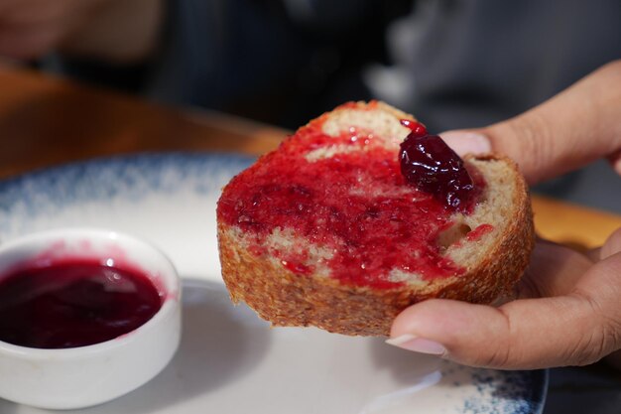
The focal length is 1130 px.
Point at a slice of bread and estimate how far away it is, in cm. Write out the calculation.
Pixel: (363, 229)
Endpoints: (217, 226), (533, 229)
Size in pixels = √((533 - 217)² + (229 - 226)²) = 316 px
Actual size ≈ 8.0 cm
Distance = focal length × actual size / size in pixels = 1130 × 8.0 / 316 = 28.6 cm
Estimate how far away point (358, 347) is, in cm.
31.4
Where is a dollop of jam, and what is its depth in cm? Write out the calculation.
Pixel: (435, 168)
Endpoints: (401, 121), (468, 207)
Size in pixels = √((468 - 401)² + (207 - 121)²) = 109 px
Actual size ≈ 2.8 cm
Distance = focal length × actual size / size in pixels = 1130 × 2.8 / 109 = 29.0 cm
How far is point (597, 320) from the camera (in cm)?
27.7
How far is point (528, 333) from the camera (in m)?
0.27
